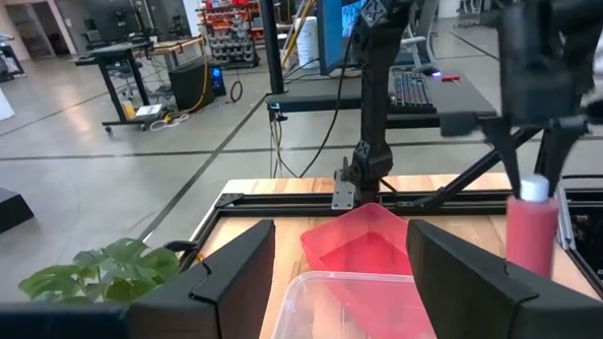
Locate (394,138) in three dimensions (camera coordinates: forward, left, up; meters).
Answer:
(3.171, -0.903, 0.300)

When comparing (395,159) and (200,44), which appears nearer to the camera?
(395,159)

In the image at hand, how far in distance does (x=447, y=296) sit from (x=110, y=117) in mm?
5619

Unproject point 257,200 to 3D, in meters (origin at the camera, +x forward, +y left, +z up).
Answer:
(0.850, 0.113, -0.080)

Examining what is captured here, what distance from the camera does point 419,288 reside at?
95mm

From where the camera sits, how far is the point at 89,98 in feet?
18.173

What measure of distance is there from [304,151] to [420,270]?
119.06 inches

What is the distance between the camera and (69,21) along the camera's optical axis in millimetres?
6000

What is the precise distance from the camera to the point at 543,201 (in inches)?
13.54

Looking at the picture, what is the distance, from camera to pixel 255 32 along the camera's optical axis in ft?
21.040

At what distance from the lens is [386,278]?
1.319 ft

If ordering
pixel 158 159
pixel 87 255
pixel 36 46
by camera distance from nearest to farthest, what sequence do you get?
1. pixel 87 255
2. pixel 158 159
3. pixel 36 46

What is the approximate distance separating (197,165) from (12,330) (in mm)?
3261

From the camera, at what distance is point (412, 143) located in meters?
3.034

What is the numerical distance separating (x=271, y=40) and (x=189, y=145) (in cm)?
271.9

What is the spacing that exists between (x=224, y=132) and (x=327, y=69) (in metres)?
2.999

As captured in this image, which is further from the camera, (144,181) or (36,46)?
(36,46)

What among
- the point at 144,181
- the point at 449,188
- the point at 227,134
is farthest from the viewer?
the point at 227,134

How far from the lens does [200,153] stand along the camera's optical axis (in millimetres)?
3391

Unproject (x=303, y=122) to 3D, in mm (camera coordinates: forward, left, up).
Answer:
(3782, -20, 539)

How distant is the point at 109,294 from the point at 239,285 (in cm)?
37.9

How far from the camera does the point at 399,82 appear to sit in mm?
1346

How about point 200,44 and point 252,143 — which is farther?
point 200,44
